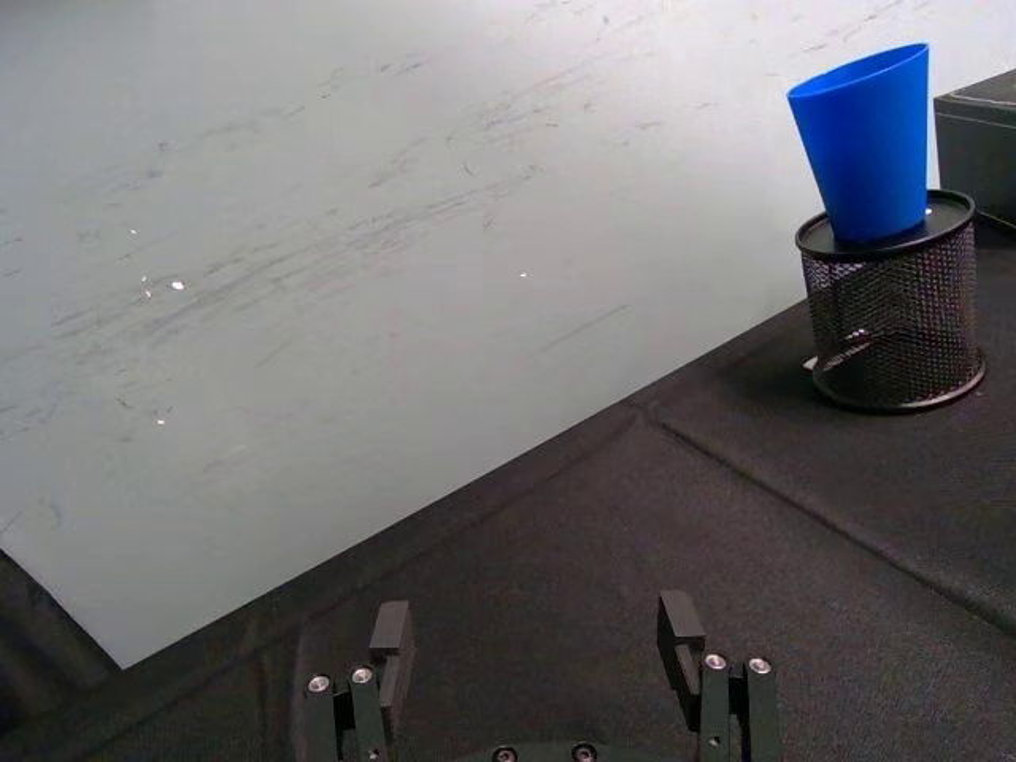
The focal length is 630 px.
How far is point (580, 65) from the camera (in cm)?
64.1
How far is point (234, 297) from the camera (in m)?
0.611
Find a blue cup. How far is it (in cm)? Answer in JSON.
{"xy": [862, 111], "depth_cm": 28.9}
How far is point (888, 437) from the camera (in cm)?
32.9
